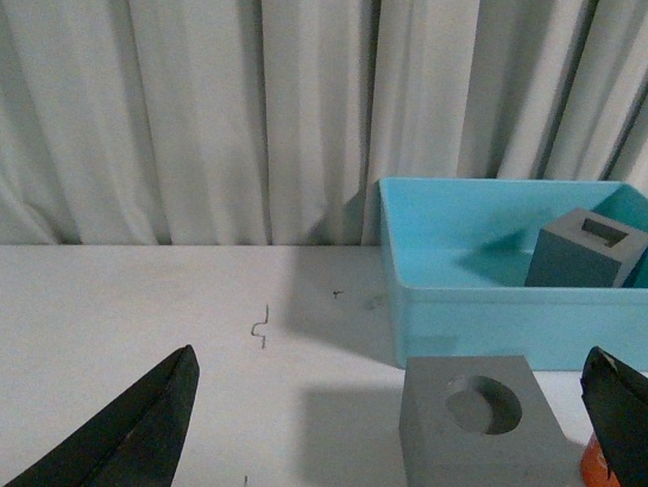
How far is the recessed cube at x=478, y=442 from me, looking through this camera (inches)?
The camera is separated from the recessed cube at x=478, y=442 by 11.2 in.
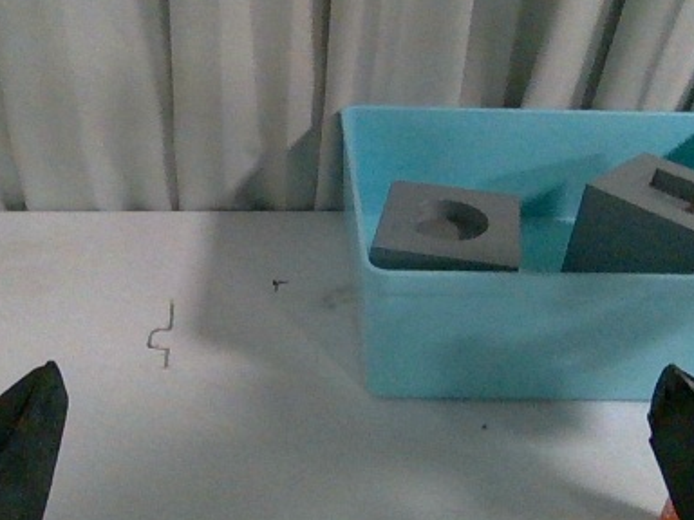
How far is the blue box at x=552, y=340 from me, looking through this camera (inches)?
The camera is separated from the blue box at x=552, y=340 by 17.2 in.
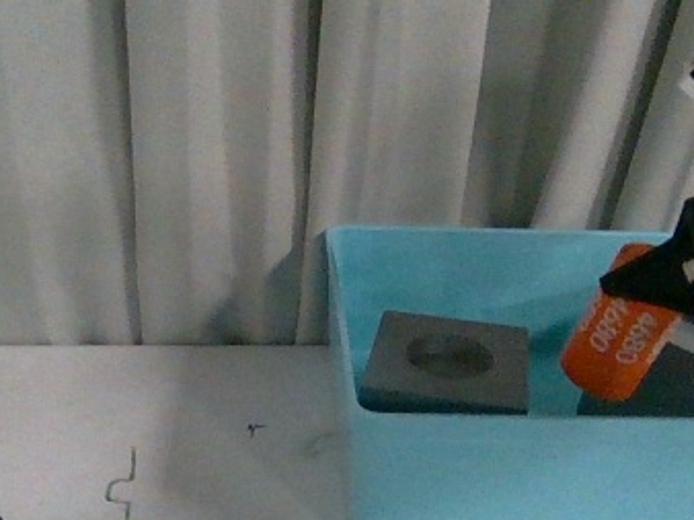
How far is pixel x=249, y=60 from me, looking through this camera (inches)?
The camera is separated from pixel x=249, y=60 by 21.0 in.
